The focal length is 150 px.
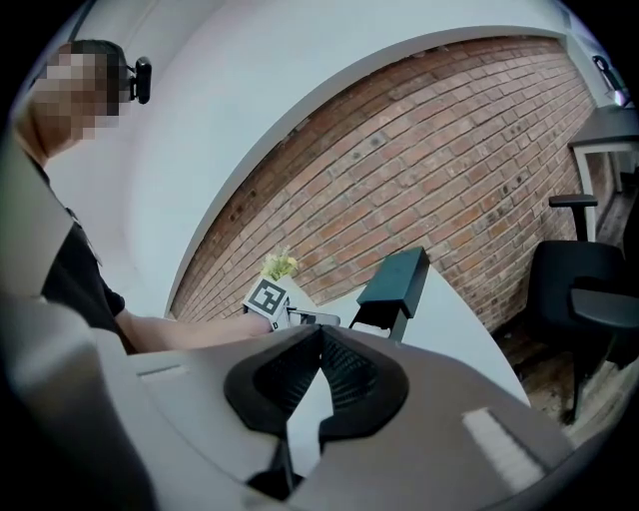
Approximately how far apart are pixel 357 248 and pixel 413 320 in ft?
1.12

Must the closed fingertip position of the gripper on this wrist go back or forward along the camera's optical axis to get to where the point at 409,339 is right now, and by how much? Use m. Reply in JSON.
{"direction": "forward", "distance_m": 0.162}

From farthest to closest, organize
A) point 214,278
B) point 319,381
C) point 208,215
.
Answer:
point 214,278
point 208,215
point 319,381

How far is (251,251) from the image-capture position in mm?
749

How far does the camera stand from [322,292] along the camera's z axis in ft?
2.30

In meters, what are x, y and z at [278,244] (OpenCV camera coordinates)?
(-0.205, -0.041, 0.688)

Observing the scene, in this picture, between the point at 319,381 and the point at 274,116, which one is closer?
the point at 319,381

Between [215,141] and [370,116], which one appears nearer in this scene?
[370,116]

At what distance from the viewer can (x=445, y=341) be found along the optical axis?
8.16 inches

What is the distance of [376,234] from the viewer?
1.809 ft

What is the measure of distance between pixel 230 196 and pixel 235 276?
486mm

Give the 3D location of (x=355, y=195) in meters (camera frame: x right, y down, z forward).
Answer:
(0.126, -0.213, 0.531)

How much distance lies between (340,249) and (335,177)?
0.925 ft

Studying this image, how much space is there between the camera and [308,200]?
58.7cm

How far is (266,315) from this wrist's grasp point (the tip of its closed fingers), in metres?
0.16

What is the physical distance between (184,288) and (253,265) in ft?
3.66

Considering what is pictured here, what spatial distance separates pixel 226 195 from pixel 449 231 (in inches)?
37.04

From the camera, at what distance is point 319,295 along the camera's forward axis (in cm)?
71.0

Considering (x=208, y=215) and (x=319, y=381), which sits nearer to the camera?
(x=319, y=381)

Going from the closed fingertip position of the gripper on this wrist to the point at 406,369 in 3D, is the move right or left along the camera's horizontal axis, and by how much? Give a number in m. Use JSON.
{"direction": "right", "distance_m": 0.044}

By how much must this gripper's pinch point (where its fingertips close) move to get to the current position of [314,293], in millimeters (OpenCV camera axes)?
(-31, 147, 609)

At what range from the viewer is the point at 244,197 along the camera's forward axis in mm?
665

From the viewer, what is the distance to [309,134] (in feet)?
1.65

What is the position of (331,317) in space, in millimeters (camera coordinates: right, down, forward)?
(21, 134, 295)

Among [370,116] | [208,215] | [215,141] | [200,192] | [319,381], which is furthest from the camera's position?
[208,215]

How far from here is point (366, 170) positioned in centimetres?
49.2

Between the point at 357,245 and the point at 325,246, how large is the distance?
0.431ft
